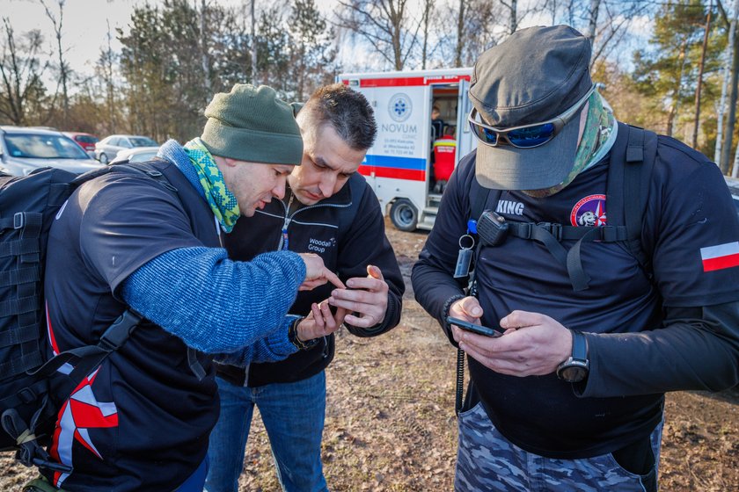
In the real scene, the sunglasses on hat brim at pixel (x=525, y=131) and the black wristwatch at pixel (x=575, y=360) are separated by 410 mm, point to point.
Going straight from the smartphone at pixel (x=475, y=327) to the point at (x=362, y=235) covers 476 mm.
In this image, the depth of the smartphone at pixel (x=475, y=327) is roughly 918 mm.
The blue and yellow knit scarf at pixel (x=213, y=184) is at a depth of 926 mm.
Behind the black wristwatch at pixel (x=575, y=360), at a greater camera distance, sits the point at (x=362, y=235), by 460 mm.
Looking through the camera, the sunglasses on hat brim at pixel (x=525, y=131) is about 955 mm away.
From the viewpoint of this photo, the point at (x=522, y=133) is 960 mm away.
